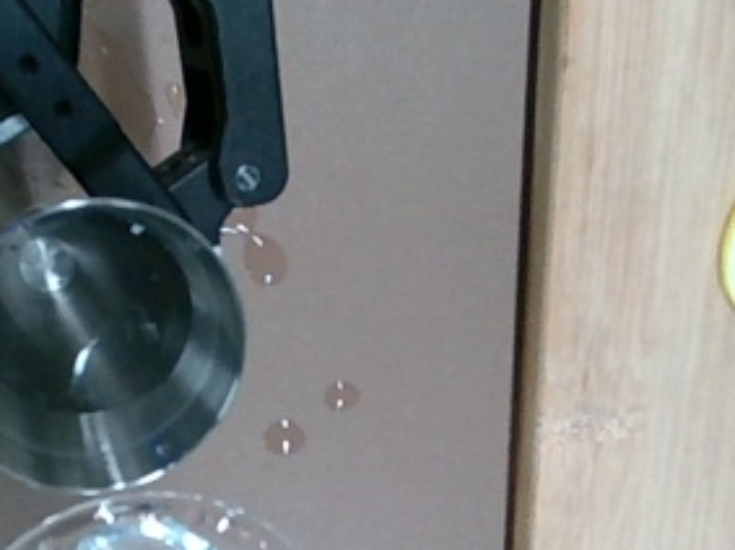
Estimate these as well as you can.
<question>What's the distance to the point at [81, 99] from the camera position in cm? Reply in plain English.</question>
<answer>Maybe 14.6 cm.</answer>
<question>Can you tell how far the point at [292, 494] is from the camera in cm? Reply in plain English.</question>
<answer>About 32.0 cm from the camera.</answer>
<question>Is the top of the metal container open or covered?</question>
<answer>open</answer>
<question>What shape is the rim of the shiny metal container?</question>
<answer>round</answer>
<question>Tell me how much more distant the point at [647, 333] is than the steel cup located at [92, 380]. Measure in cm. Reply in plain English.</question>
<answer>I'd say 16.5 cm.</answer>
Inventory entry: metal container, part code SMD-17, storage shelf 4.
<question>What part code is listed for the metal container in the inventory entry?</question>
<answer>SMD-17</answer>
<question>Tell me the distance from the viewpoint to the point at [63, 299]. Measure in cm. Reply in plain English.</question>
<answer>About 14.2 cm from the camera.</answer>
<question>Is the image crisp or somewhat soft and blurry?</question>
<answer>somewhat soft and blurry</answer>
